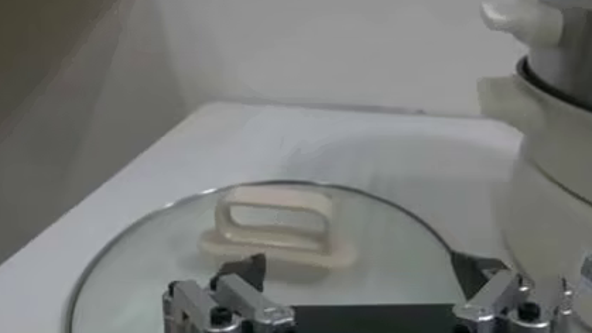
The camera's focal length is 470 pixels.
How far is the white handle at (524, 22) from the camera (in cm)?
27.7
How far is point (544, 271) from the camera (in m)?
0.322
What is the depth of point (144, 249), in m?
0.379
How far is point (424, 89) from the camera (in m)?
0.682
